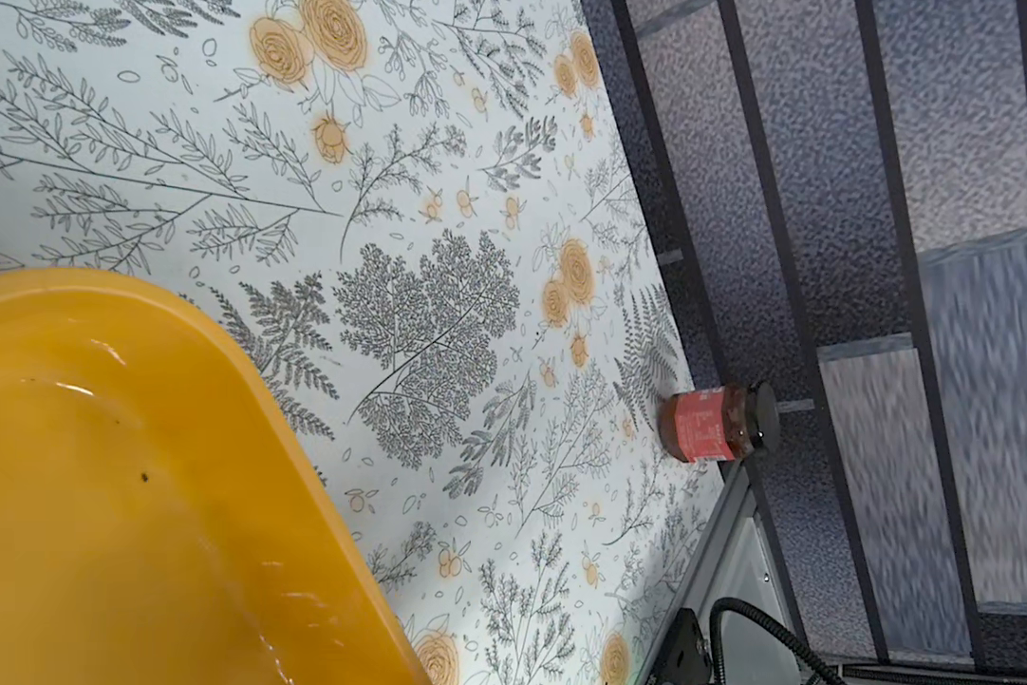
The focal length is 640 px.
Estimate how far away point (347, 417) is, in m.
0.30
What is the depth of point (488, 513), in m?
0.37
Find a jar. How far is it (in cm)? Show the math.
Pixel: (719, 424)
Edge pixels: (658, 428), (778, 418)
Apparent span = √((778 - 658)² + (428 - 418)²) = 120 px
Real span ≈ 9.2 cm
Depth = focal length × real span / apparent span = 640 × 9.2 / 120 = 49.1 cm
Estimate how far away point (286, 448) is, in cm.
19.6
